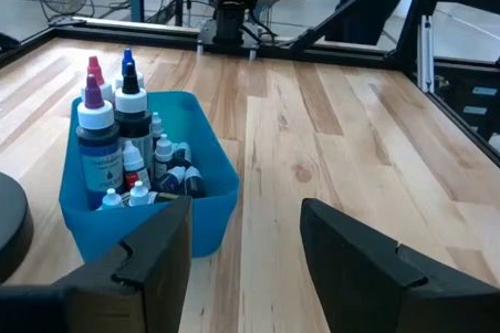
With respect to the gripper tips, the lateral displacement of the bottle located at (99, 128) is 4.1 inches to the left.
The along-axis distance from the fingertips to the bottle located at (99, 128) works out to 6.6 inches.
